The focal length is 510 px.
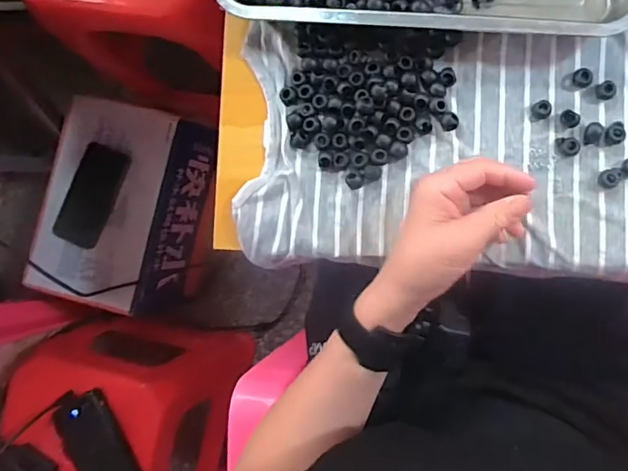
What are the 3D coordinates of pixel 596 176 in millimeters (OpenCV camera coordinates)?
(229, -48, 386)

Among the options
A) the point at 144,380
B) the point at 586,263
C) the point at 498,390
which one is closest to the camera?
the point at 586,263

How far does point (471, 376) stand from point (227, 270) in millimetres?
623

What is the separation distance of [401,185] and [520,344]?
0.20m

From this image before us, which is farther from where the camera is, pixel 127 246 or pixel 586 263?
pixel 127 246

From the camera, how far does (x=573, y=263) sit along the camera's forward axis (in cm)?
39.3

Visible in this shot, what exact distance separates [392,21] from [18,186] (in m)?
0.99

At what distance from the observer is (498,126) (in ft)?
1.33

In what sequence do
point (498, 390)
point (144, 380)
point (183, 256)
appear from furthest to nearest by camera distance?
point (183, 256), point (144, 380), point (498, 390)

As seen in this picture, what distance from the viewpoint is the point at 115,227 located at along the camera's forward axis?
2.860 ft

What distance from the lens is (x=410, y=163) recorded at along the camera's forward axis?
42.2 cm

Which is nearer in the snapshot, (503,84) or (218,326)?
(503,84)

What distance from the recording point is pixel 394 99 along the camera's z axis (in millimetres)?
417

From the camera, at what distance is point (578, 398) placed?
472mm

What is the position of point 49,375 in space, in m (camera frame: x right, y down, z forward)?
(-0.376, 0.199, 0.813)

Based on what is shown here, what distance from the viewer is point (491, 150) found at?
0.41 m

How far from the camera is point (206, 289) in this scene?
1.01 m

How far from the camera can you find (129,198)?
2.854 ft

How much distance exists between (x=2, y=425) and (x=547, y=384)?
73.7 cm

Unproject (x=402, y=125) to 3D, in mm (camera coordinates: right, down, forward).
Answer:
(75, -93, 413)

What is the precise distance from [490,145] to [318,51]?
0.17m

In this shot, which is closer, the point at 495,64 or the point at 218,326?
the point at 495,64

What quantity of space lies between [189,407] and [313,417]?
0.46 m
